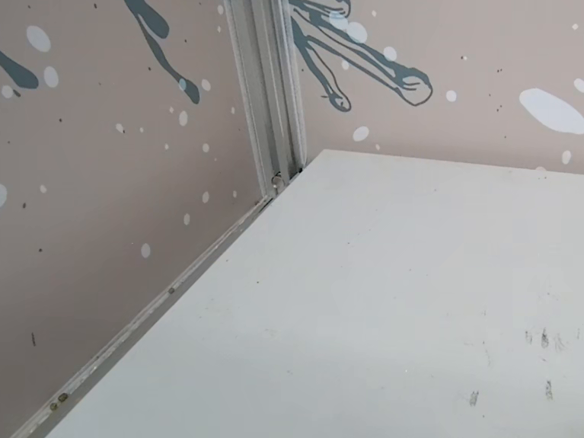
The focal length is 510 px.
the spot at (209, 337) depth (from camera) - 32.8 centimetres.
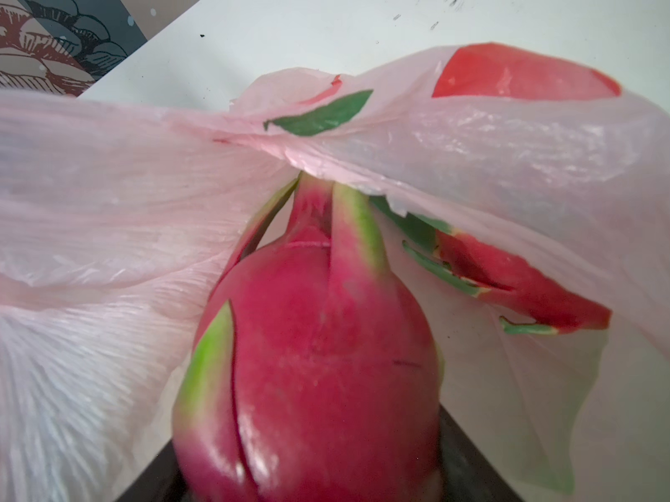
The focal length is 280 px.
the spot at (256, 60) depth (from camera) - 29.5 centimetres.
